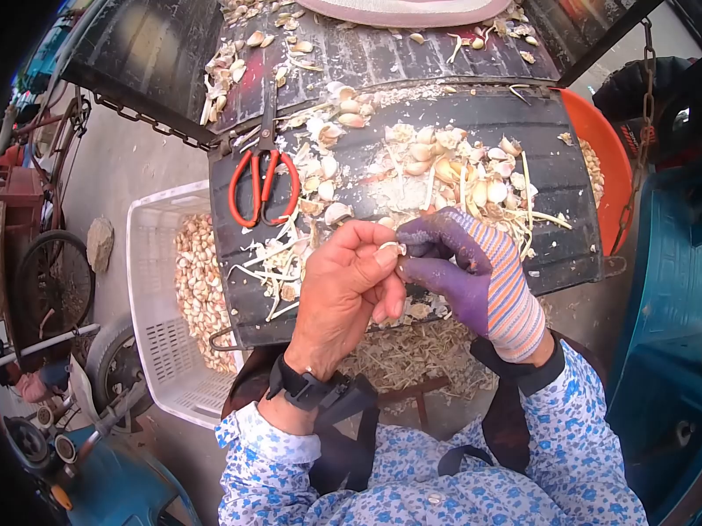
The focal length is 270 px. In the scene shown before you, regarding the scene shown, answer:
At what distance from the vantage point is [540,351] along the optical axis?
6.68 inches

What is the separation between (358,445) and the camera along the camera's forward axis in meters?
0.370

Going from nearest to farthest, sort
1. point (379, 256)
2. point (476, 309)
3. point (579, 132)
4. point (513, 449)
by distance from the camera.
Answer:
point (476, 309), point (379, 256), point (513, 449), point (579, 132)

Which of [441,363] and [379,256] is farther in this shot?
[441,363]

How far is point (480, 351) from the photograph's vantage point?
0.796ft

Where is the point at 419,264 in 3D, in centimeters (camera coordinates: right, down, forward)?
(5.3, 0.1, 20.5)

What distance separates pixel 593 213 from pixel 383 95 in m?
0.335

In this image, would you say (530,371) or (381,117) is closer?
(530,371)

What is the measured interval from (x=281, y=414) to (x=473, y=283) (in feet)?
0.653

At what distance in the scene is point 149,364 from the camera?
522 millimetres

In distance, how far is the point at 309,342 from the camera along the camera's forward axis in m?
0.209

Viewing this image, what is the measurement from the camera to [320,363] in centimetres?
21.8

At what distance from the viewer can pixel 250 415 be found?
8.94 inches

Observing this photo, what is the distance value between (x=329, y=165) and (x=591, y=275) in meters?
0.388

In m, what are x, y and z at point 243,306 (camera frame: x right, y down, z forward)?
(-0.145, 0.057, 0.338)

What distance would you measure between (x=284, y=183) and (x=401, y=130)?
0.519ft

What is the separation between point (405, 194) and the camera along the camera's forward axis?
0.296 m

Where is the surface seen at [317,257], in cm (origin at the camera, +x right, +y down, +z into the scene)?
(-2.8, -0.5, 22.4)

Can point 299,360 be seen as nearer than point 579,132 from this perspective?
Yes

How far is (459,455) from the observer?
0.274 metres

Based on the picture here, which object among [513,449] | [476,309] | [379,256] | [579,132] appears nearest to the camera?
[476,309]

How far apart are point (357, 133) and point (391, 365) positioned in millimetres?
585

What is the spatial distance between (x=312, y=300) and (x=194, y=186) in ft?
1.332
